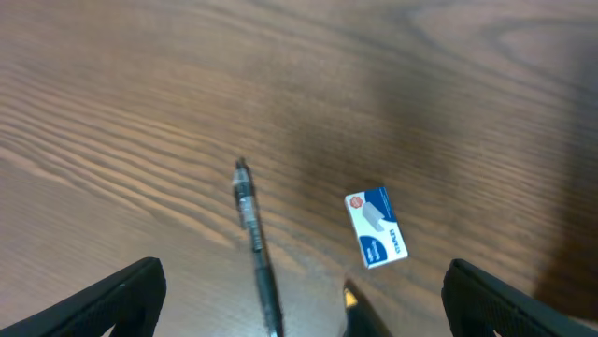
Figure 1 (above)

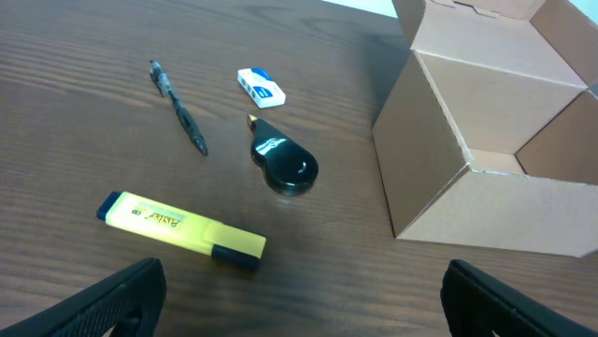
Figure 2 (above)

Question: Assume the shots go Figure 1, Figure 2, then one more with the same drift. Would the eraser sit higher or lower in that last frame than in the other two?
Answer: Higher

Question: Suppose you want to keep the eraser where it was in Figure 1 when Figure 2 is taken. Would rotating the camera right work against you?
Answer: Yes

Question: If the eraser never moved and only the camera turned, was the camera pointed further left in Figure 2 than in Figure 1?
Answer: No

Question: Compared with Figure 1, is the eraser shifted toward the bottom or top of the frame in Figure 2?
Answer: Top

